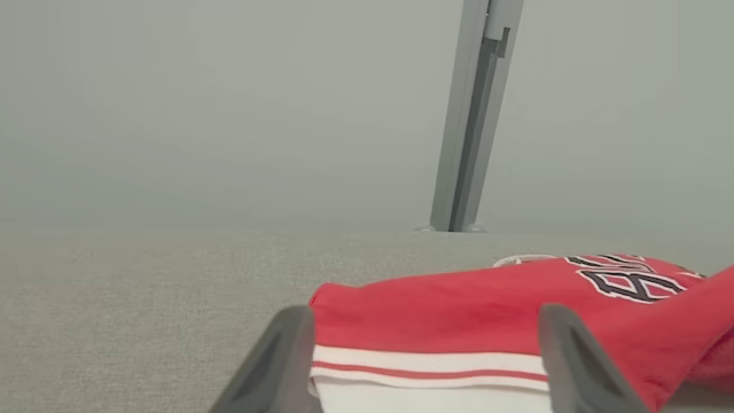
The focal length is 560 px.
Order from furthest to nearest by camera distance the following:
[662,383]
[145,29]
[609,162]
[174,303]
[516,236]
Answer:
1. [609,162]
2. [145,29]
3. [516,236]
4. [174,303]
5. [662,383]

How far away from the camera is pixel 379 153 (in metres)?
0.71

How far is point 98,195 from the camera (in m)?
0.68

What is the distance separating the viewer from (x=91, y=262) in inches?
13.99

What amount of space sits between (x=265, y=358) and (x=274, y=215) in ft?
2.09

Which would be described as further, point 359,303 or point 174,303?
point 174,303

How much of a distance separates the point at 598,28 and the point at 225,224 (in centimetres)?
51.6

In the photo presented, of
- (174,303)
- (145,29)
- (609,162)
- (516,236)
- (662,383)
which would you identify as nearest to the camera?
(662,383)

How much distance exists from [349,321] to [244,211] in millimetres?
499

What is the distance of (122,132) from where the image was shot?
0.66 meters

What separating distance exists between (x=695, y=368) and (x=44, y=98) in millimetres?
651

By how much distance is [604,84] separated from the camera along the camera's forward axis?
2.351 ft

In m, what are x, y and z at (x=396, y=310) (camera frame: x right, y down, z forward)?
(0.013, 0.044, 0.234)

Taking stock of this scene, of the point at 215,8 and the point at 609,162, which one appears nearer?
the point at 215,8

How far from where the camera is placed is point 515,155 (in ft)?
2.43

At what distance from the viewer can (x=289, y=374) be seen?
3.44 inches

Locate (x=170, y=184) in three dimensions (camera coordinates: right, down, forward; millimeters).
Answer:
(-223, -24, 688)

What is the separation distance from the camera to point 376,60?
0.67 metres

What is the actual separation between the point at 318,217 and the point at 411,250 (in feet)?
1.09

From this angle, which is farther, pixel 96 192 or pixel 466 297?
pixel 96 192

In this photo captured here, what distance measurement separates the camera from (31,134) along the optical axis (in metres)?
0.65

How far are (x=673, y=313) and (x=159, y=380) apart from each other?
231 millimetres

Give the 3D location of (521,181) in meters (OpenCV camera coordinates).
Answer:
(0.212, -0.034, 0.756)
